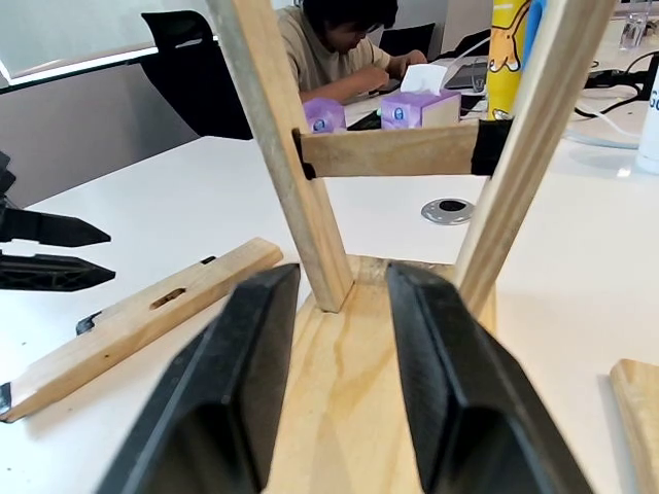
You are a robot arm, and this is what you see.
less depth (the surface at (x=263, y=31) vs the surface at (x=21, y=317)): the surface at (x=263, y=31)
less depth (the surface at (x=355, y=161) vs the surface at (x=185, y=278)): the surface at (x=355, y=161)
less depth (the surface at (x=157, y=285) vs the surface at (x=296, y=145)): the surface at (x=296, y=145)
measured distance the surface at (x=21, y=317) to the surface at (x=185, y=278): 183 mm
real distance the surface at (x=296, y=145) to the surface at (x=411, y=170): 69 mm
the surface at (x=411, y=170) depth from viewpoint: 171 mm
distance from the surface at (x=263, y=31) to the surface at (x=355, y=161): 84 mm
